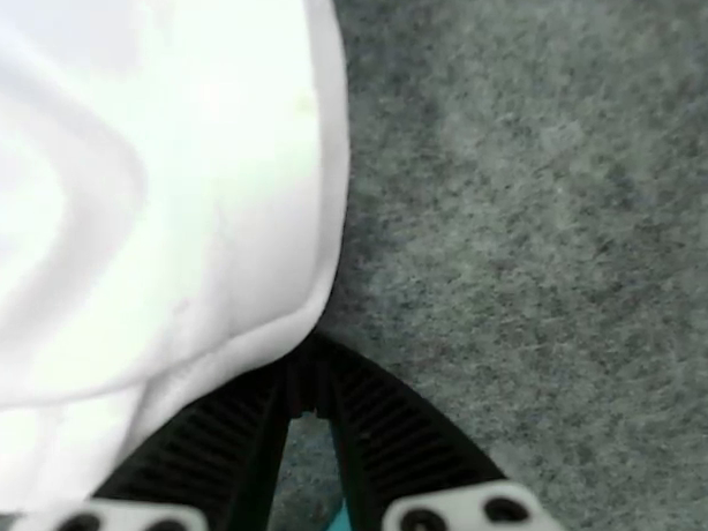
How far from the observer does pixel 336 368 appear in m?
0.112

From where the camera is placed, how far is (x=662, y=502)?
0.490 ft

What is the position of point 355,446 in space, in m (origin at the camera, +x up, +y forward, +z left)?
(-0.032, 0.093, 0.000)

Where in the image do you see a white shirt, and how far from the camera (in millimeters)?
(130, 165), 65 millimeters

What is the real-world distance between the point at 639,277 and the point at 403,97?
0.066 meters

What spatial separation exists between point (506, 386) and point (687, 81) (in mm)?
74

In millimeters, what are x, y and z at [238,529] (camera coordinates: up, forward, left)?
(-41, 81, 18)

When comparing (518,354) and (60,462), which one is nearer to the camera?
(60,462)

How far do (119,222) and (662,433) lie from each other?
0.140m

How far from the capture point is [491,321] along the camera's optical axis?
120 mm

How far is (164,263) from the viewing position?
67mm

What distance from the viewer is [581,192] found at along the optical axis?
0.108m

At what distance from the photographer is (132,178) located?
0.065 meters

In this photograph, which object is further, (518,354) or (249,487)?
(518,354)

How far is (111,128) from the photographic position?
0.210 feet

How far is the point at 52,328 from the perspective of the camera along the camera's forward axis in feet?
0.222

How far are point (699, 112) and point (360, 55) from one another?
0.066 meters
